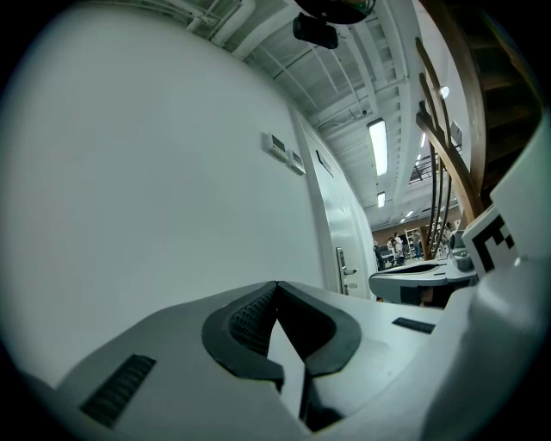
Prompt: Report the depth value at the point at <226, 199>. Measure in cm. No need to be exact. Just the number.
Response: 22

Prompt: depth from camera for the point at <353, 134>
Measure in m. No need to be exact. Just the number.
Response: 1.55

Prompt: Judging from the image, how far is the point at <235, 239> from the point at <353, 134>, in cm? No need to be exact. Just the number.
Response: 222

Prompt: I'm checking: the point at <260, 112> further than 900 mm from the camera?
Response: nope

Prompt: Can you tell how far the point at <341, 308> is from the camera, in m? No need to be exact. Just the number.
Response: 0.06

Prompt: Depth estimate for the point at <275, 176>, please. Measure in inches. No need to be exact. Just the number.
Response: 14

